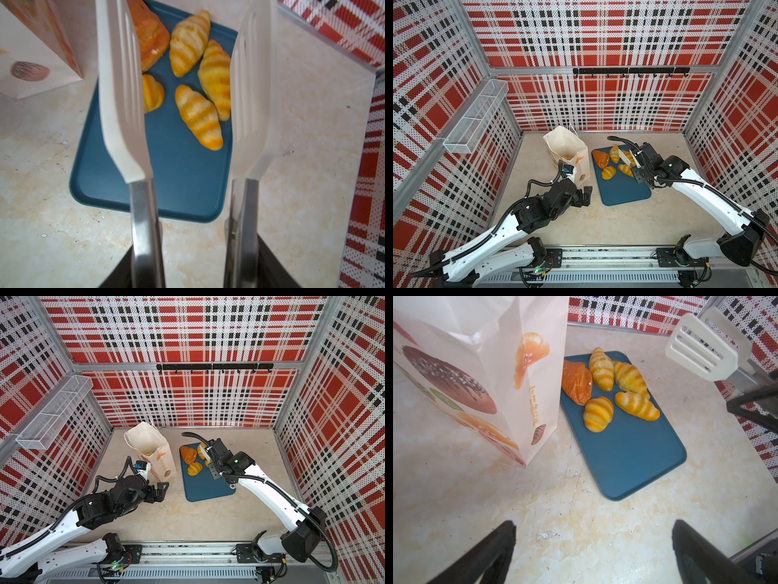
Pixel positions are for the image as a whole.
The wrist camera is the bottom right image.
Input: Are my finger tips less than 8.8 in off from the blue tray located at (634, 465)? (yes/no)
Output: no
